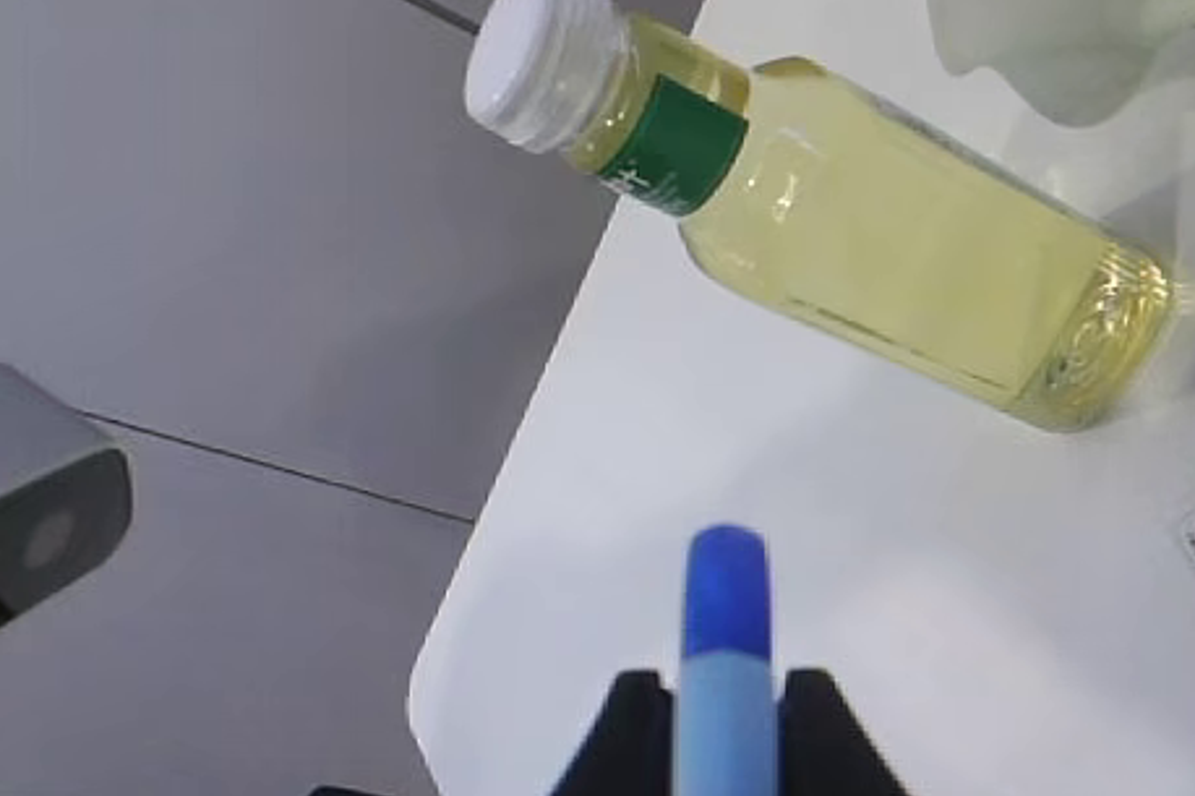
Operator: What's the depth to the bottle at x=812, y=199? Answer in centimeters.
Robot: 32.3 centimeters
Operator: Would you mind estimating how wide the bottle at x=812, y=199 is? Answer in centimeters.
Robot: 5.9 centimeters
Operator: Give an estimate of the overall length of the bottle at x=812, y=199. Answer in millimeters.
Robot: 209 millimeters
